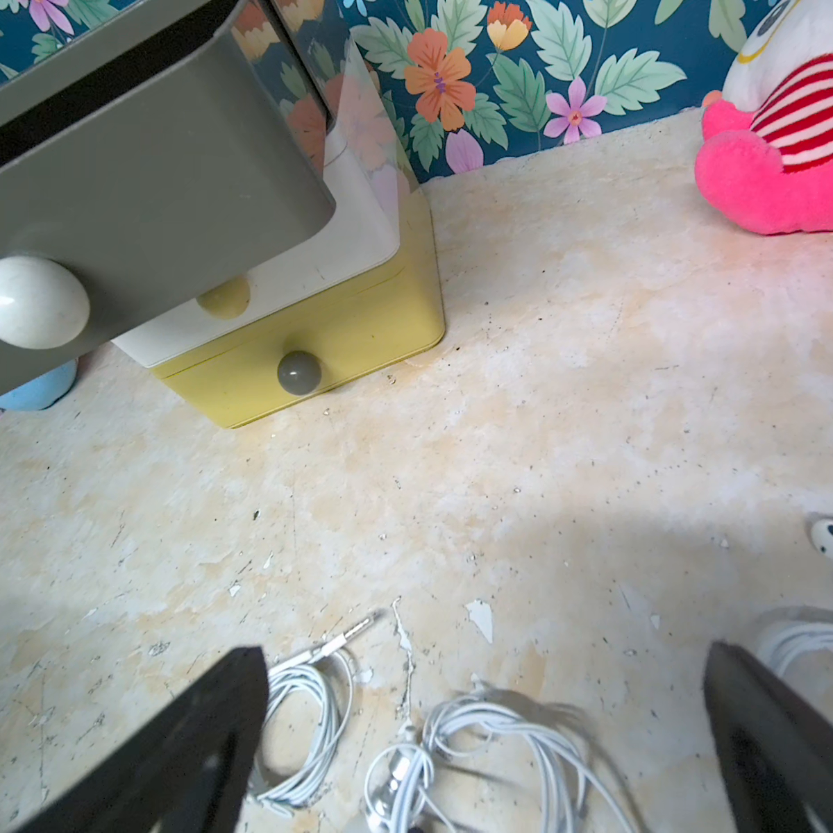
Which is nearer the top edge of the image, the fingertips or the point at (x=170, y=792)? the fingertips
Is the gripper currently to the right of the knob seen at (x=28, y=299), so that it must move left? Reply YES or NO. YES
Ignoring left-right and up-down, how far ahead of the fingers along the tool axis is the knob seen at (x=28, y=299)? 86 mm
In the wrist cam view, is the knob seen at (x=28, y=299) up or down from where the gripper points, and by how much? up by 49 mm
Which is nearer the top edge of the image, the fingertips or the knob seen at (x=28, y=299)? the knob seen at (x=28, y=299)
